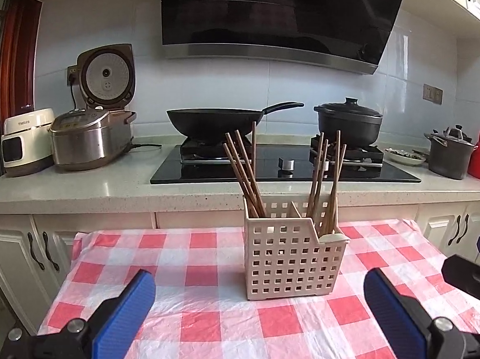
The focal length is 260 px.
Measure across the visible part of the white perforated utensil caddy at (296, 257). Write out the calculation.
Actual size ≈ 15.8 cm
Opposite edges: (295, 196), (297, 296)
Size in the image = √((297 - 295)² + (296 - 196)²) = 100 px
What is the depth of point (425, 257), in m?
0.48
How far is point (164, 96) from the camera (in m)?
0.95
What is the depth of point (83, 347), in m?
0.06
